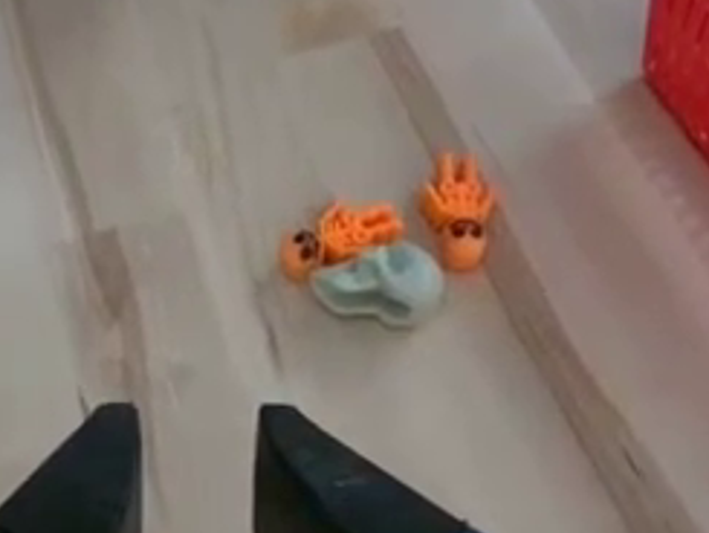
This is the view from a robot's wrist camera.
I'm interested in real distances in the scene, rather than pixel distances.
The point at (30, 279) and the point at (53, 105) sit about 3 inches from each other.
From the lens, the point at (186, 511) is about 9 inches away.
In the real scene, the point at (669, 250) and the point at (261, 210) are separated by 4 inches, point to point.
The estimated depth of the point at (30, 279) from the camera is 11 inches.
